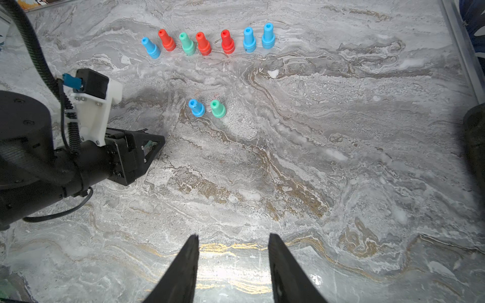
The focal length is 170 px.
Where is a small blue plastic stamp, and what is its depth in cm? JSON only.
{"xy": [197, 107], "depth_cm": 31.7}
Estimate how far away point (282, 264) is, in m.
0.07
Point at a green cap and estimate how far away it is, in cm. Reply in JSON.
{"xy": [218, 107], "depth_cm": 30.4}
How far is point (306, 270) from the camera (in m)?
0.25
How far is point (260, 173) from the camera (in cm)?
29.5
